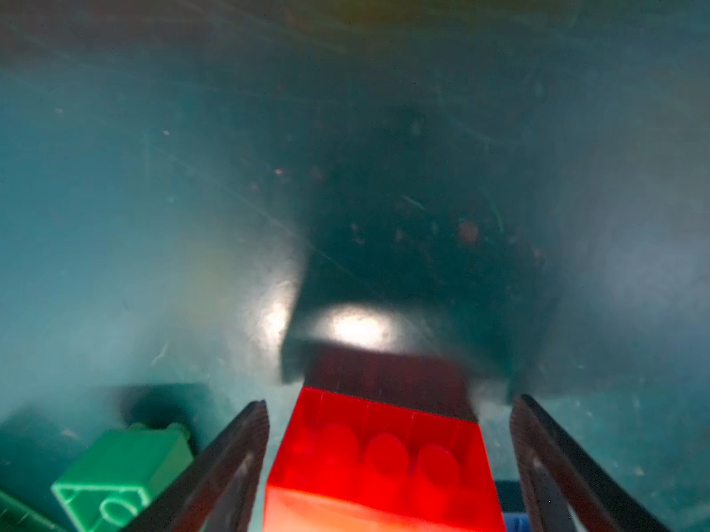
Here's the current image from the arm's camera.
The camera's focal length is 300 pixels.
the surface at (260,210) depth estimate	8.7 cm
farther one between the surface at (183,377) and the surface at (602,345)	The surface at (183,377)
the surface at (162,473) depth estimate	10.9 cm
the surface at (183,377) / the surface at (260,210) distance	6.9 cm
